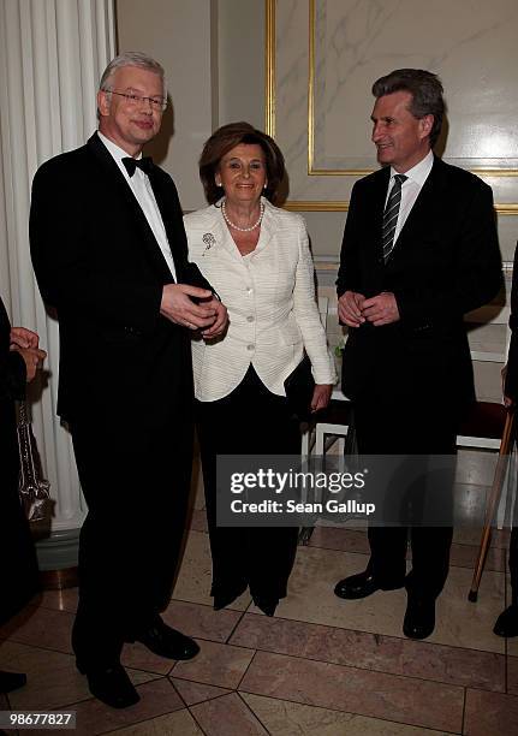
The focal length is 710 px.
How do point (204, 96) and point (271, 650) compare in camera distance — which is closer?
point (271, 650)

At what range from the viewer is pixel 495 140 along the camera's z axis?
362 cm

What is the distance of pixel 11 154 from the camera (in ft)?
8.75

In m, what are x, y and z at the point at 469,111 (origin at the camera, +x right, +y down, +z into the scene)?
(1.07, -1.31, 3.63)

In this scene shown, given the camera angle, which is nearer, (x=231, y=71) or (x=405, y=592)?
(x=405, y=592)

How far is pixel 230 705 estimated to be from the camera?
7.50 feet

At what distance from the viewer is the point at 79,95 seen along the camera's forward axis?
8.71ft

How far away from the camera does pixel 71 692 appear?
2.34 metres

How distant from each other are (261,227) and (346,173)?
157 cm

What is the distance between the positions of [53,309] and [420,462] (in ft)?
4.99

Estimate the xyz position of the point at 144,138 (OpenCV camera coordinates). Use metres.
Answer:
(-0.34, -0.69, 2.14)

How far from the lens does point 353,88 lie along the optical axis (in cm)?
383

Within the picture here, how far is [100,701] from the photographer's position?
7.54 feet

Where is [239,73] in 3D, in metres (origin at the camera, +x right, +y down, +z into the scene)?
(-0.11, -1.67, 4.06)

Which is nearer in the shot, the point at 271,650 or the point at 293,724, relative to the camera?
the point at 293,724

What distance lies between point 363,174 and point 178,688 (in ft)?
9.06

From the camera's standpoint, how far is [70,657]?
2523 mm

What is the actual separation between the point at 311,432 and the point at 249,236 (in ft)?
4.71

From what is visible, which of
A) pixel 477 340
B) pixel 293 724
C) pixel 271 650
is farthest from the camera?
pixel 477 340

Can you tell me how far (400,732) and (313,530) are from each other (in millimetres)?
1440

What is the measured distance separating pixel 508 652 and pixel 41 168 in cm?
230

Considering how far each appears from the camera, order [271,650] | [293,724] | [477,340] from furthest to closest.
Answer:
[477,340]
[271,650]
[293,724]

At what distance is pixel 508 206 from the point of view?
3633mm
